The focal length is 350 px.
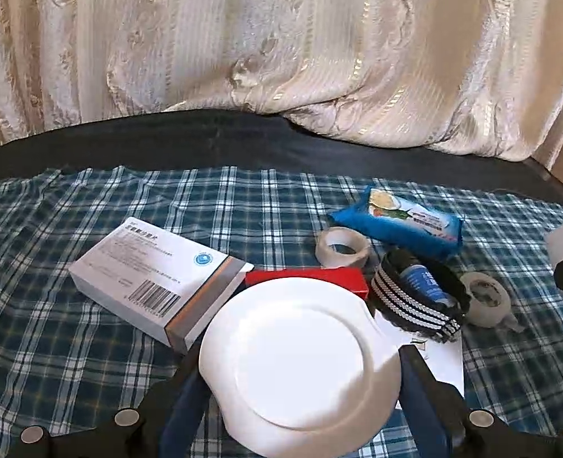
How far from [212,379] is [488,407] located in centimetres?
15.9

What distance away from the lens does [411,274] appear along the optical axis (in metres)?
0.188

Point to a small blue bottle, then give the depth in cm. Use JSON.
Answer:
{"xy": [424, 282], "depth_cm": 18.1}

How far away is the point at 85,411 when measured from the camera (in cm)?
13.3

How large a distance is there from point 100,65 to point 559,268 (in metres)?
0.524

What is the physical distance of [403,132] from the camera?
16.22 inches

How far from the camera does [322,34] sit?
0.386 m

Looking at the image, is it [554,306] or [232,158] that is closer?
[554,306]

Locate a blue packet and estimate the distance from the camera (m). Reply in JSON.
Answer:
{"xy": [400, 221], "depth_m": 0.254}

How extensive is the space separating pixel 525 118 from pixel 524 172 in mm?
104

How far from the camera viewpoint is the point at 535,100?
0.449 m

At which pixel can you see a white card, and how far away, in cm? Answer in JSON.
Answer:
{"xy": [445, 364], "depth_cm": 15.9}

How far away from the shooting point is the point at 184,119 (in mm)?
412

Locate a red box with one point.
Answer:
(344, 279)

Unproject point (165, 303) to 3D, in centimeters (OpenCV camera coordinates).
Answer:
(-6.1, 3.8, 17.1)

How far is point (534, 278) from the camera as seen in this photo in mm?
246

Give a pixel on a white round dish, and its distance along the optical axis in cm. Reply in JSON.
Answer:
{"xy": [296, 356], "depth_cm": 9.9}

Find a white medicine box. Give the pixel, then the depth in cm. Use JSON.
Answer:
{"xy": [162, 280], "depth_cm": 18.4}

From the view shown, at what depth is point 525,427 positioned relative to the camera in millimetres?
137

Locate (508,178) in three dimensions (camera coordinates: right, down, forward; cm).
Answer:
(33.0, -8.1, 42.6)

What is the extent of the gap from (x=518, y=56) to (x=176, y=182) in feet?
1.828

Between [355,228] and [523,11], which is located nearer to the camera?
[355,228]

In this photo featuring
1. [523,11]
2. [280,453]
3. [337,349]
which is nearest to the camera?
[280,453]
